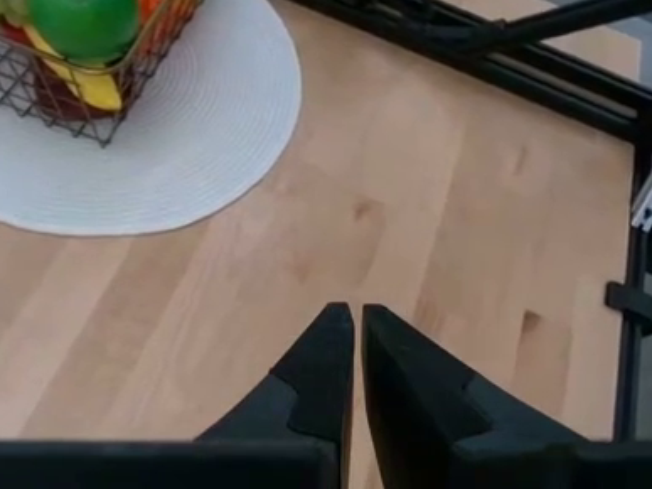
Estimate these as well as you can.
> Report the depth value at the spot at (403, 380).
0.075 m
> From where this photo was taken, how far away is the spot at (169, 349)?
0.404 m
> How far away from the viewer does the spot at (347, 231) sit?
0.483 m
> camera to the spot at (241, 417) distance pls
0.063 m
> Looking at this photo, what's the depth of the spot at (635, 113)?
0.616 m
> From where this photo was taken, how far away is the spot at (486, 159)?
0.556 m
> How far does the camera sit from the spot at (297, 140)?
0.515 m
